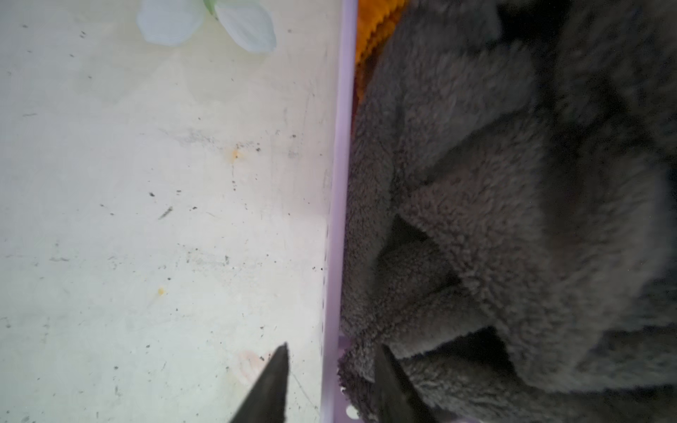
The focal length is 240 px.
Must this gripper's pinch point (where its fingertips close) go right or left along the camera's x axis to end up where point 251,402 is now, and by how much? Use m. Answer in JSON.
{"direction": "left", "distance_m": 0.021}

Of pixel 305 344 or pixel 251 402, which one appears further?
pixel 305 344

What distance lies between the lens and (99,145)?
5.98 inches

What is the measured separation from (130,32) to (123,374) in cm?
21.0

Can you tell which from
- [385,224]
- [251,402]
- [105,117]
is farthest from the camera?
[105,117]

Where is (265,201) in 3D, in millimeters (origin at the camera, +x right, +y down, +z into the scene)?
(-48, -15, 170)

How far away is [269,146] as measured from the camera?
16.9cm

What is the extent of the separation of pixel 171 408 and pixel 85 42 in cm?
23.1

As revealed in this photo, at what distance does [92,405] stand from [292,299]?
14.4 cm

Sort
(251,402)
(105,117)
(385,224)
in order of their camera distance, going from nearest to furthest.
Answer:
1. (251,402)
2. (385,224)
3. (105,117)

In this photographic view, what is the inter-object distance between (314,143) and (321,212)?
4.8cm

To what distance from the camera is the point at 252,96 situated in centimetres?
16.7

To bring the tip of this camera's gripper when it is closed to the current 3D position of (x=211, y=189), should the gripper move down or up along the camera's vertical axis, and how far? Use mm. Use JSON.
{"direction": "up", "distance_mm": 72}

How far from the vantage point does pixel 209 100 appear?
0.531 feet

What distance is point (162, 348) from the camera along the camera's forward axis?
0.530ft

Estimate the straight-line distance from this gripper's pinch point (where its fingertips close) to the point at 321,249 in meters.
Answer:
0.090

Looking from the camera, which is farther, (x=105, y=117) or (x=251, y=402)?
(x=105, y=117)

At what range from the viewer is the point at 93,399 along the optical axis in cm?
15.5

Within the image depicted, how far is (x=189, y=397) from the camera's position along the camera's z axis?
0.165 m

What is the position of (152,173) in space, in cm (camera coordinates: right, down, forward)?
(-12.0, -3.1, 15.7)

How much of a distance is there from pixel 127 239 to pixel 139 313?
4.7cm

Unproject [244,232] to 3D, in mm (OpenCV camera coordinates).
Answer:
(-62, 6, 168)

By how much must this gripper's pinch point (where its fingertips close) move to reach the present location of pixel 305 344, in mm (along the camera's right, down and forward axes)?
(-19, 34, 83)

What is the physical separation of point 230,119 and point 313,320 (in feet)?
0.484

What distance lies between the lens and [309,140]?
0.174 metres

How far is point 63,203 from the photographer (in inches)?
5.89

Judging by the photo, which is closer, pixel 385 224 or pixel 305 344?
pixel 385 224
